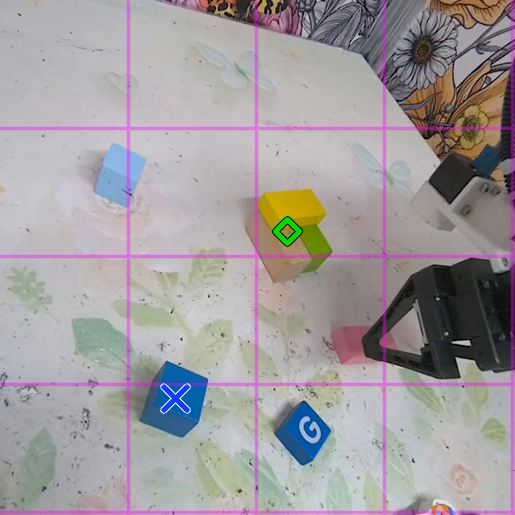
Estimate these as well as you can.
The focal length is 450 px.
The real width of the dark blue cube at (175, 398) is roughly 3 centimetres.
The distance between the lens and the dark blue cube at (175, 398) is 27 centimetres.
